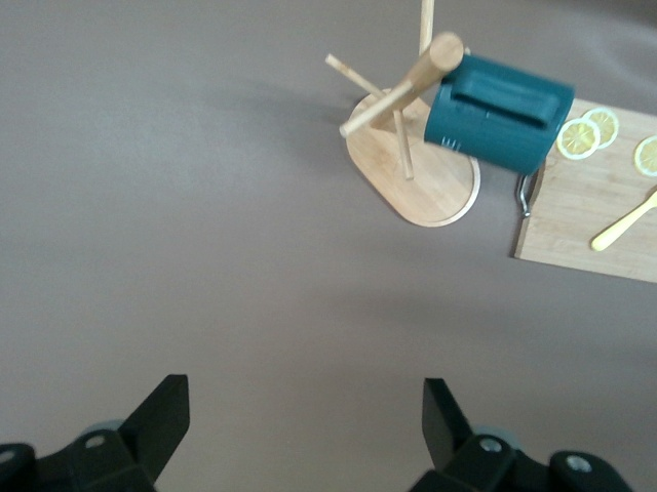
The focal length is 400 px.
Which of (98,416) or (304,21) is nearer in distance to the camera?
(304,21)

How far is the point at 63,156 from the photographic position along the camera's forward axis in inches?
21.44

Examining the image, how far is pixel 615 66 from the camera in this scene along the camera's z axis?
1.868 ft

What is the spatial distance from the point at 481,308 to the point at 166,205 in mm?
494

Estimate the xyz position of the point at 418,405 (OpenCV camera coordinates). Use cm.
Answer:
(13.8, 24.8, 63.3)

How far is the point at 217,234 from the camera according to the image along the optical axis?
574 millimetres

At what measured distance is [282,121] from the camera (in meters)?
0.556

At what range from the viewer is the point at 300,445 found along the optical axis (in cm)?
63.2

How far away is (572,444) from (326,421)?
41.5 centimetres

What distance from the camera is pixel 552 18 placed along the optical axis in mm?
555

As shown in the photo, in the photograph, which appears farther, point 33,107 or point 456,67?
point 33,107

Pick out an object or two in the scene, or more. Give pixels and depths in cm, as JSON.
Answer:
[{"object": "cup", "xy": [498, 113], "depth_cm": 30.2}]

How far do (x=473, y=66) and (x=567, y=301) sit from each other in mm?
476

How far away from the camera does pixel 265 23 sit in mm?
535

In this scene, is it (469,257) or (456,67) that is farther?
(469,257)

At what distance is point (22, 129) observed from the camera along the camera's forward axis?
0.536 m

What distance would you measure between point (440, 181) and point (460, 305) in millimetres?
193

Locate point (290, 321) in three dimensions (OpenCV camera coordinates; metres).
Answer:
(-0.063, 0.107, 0.600)
